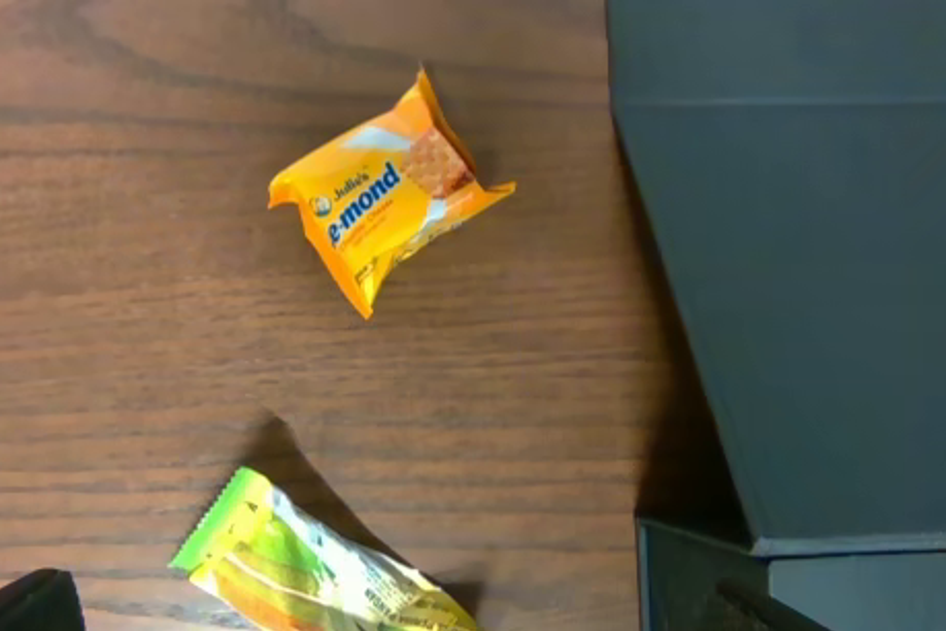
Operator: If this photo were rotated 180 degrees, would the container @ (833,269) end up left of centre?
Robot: yes
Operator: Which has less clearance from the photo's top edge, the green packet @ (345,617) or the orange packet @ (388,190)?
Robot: the orange packet
